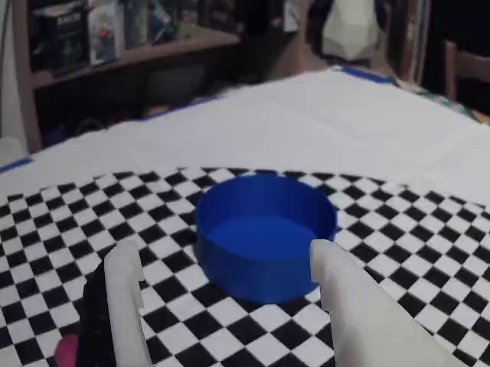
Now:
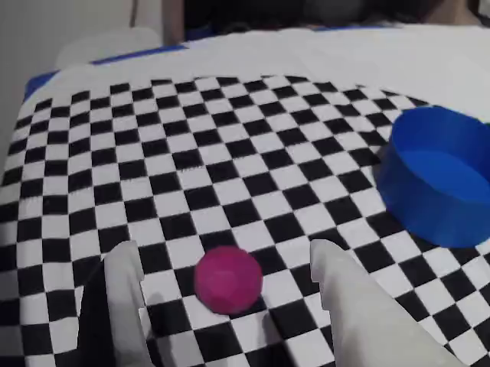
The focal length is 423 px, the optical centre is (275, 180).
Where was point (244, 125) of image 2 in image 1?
[81, 228]
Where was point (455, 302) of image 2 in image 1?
[289, 350]
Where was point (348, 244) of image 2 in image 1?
[178, 318]
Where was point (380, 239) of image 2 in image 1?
[206, 309]
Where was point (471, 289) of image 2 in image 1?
[305, 336]
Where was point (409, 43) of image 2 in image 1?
[232, 112]
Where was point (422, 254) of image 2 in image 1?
[248, 314]
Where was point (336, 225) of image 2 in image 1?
[165, 303]
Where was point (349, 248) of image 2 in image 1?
[178, 321]
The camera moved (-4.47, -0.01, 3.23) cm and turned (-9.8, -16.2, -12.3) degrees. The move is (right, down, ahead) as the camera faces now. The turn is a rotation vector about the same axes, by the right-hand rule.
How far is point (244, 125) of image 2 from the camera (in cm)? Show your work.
Match in image 1: (81, 228)
Lens distortion: too large to triangulate
Depth by eye: about 32.9 cm
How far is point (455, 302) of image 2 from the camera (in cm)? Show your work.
Match in image 1: (289, 350)
Lens distortion: too large to triangulate
Depth by eye: about 21.4 cm
